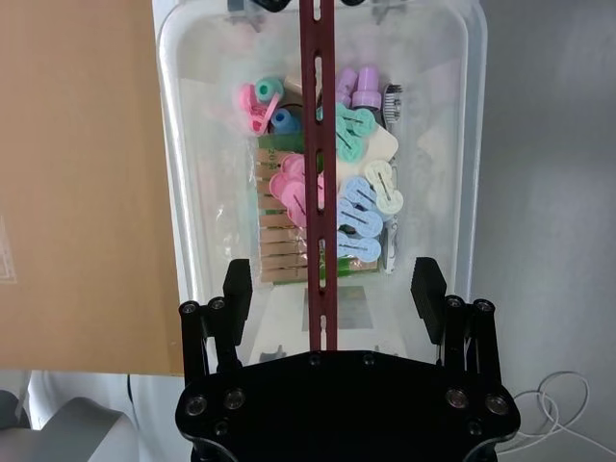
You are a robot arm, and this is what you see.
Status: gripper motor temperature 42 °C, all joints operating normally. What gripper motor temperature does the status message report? 42 °C
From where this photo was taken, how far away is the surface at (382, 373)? approximately 0.116 meters
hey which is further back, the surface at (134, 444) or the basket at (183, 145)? the surface at (134, 444)
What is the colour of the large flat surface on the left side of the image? Light brown
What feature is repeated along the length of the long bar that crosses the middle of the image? Elongated slots and holes
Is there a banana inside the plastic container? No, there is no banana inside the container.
